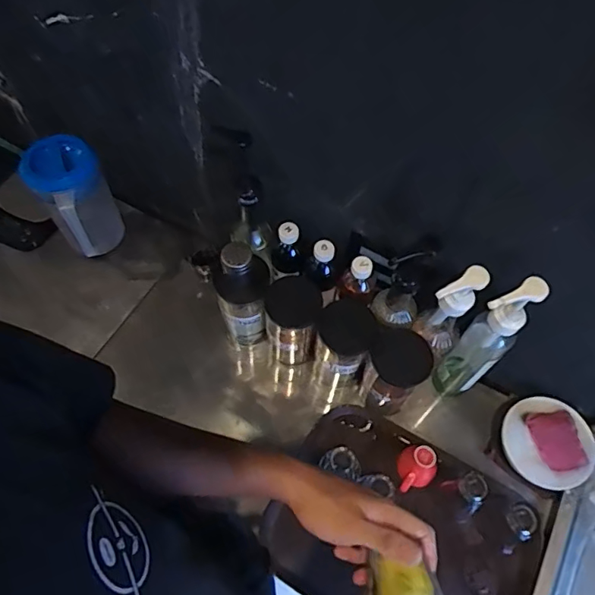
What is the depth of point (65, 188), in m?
0.89
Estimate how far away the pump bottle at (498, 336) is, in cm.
76.6
